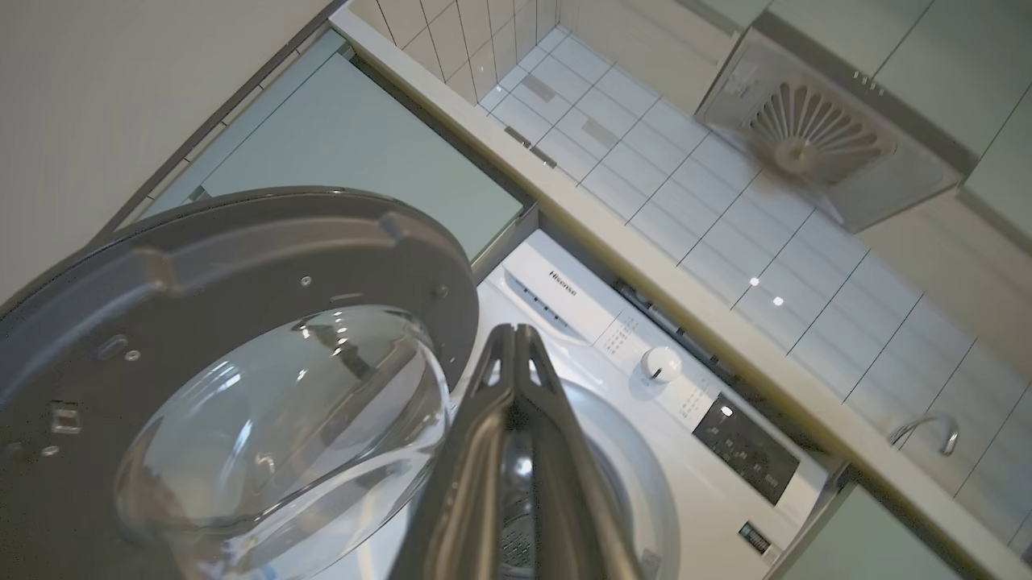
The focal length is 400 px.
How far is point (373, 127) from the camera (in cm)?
67.8
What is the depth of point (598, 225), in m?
0.573
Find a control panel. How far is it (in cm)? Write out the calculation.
Location: (742, 444)
Opposite edges: (707, 413), (788, 485)
Size in the image = sqrt((788 - 707)**2 + (485 - 413)**2) = 108 px
Real size ~ 13.7 cm
Depth = focal length * real size / size in the image = 400 * 13.7 / 108 = 50.7 cm
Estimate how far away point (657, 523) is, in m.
0.516
